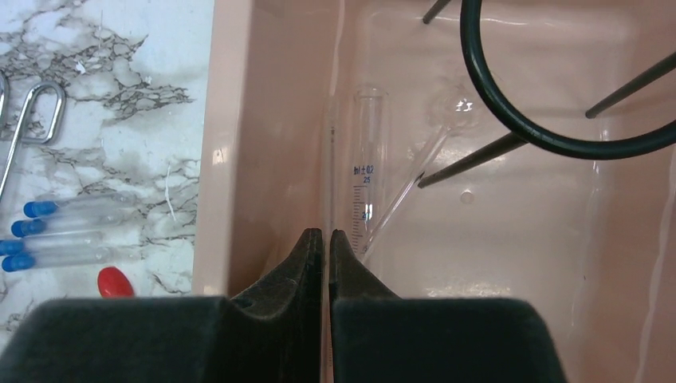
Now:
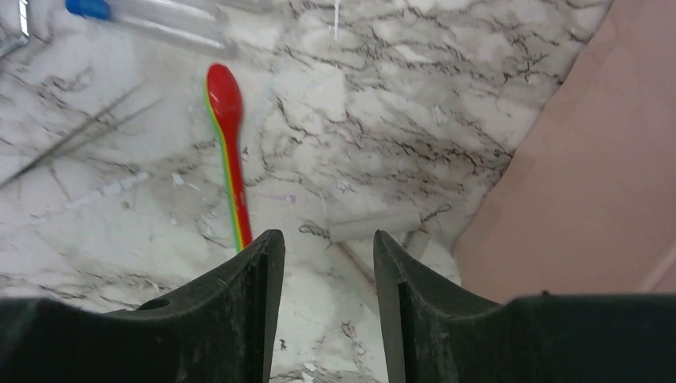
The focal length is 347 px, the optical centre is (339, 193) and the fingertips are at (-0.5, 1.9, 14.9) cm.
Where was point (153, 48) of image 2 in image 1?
[66, 271]
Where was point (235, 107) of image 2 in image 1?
[124, 293]
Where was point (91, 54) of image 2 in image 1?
[32, 290]
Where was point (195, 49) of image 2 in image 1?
[92, 263]
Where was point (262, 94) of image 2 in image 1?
[143, 276]
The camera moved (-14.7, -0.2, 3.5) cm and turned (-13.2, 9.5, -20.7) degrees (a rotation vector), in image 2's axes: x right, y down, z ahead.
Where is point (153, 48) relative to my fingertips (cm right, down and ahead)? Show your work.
Match in image 1: (66, 271)
Lens distortion: small
Corrected for the turn = (66, 271) rotated by (13.2, -9.5, 20.7) degrees = (-42, 67)
Disparity in x = -42 - 153 = -195 px
Pixels from centre = -42 - 339 = -381 px
Depth = (focal length · move right - pixels from centre · move ahead) / disparity = (347 · (-14.7) - (-381) · 3.5) / (-195) = (-5100.9 - (-1333.5)) / (-195) = -3767.4 / (-195) = 19.3 cm
Right of the camera ≈ -10.5 cm
Down from the camera ≈ -8.2 cm
From the fingertips = (right, down, depth) - fingertips = (-10.5, -8.2, 19.3) - (-0.5, 1.9, 14.9) = (-10.0, -10.1, 4.4) cm
Between the fingers? no
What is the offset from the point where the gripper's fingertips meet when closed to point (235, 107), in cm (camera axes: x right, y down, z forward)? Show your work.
Match in image 1: (124, 293)
Lens distortion: small
Corrected for the turn = (124, 293) rotated by (13.2, -9.5, 20.7) degrees = (29, 117)
Disparity in x = 29 - 235 = -206 px
Pixels from centre = 29 - 339 = -310 px
Depth = (focal length · move right - pixels from centre · move ahead) / disparity = (347 · (-14.7) - (-310) · 3.5) / (-206) = (-5100.9 - (-1085)) / (-206) = -4015.9 / (-206) = 19.5 cm
Right of the camera = (x - centre x) · depth / focal length = (235 - 339) · 19.5 / 347 = -5.8 cm
Down from the camera = (y - centre y) · depth / focal length = (107 - 193) · 19.5 / 347 = -4.8 cm
From the fingertips = (right, down, depth) - fingertips = (-5.8, -4.8, 19.5) - (-0.5, 1.9, 14.9) = (-5.3, -6.7, 4.6) cm
Between the fingers? no
